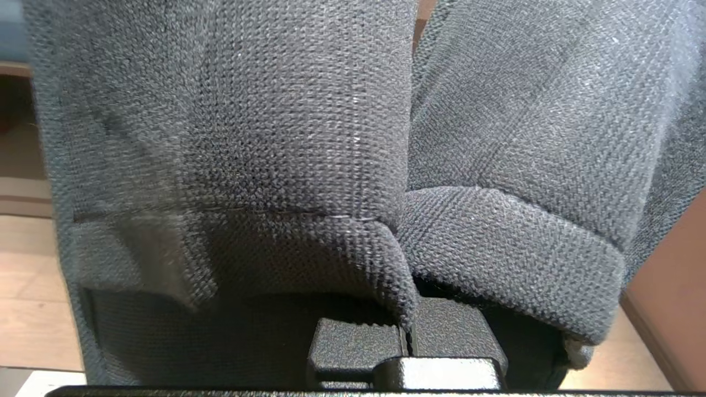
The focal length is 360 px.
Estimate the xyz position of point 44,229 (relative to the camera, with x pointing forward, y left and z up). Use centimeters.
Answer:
(94.1, 83.1, -8.3)

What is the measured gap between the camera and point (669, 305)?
0.801 meters

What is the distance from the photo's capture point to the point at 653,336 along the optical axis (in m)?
0.828

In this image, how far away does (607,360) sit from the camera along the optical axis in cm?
80.4

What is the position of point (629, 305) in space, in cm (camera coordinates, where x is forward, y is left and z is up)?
(89.7, -69.5, -27.2)

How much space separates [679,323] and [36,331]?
4.514ft

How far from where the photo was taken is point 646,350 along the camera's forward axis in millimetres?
833

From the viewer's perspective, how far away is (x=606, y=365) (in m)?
0.795

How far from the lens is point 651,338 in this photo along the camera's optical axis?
2.726 feet

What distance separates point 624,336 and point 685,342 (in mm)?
113

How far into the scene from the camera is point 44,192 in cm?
94.3

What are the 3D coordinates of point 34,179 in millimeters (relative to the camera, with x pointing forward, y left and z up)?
(979, 891, 52)

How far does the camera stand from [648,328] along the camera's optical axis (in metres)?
0.843

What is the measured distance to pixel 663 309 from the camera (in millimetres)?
815
